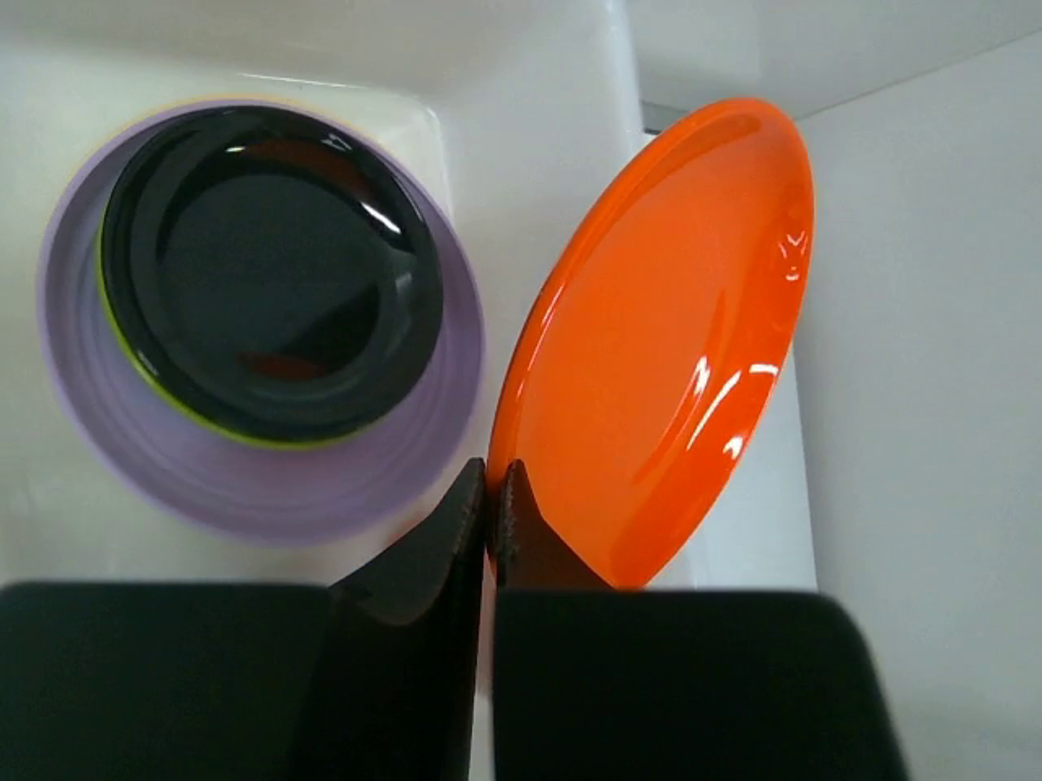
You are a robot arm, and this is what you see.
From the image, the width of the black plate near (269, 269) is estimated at 0.152m.
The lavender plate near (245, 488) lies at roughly 0.285m from the camera.
